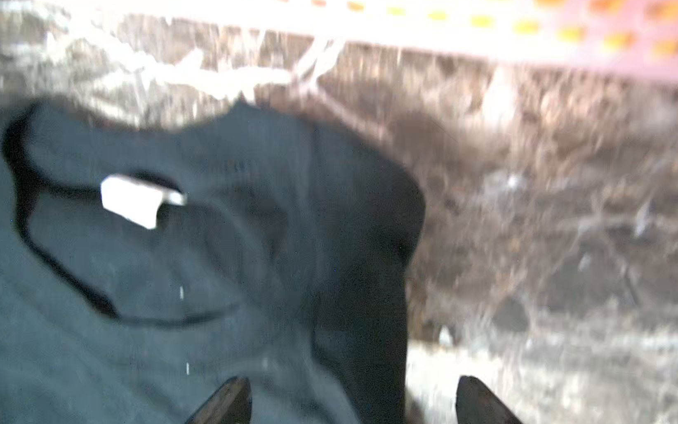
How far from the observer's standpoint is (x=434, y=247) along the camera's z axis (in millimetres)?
124

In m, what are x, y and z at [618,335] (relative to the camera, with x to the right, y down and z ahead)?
(0.120, 0.049, 0.111)

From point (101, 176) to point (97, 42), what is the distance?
6.5 centimetres

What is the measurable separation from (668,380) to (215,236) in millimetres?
206

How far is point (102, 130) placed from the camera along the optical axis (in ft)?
0.487

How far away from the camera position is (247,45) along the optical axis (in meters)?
0.138

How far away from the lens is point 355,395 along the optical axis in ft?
0.411

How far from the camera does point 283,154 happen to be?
0.428ft

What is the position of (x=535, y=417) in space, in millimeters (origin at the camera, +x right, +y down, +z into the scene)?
(89, 87, 117)

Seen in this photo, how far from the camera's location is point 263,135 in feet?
0.433

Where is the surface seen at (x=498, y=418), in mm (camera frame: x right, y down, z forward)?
(41, 49, 66)

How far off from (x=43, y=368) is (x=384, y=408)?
179mm

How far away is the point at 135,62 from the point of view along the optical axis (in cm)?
14.8

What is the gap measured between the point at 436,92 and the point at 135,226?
0.504 ft

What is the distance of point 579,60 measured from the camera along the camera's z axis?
110 mm

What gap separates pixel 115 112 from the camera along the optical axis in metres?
0.150

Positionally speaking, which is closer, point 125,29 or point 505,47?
point 505,47

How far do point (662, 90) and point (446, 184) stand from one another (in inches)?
3.45

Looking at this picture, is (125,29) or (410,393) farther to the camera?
(125,29)

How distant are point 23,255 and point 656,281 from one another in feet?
0.963
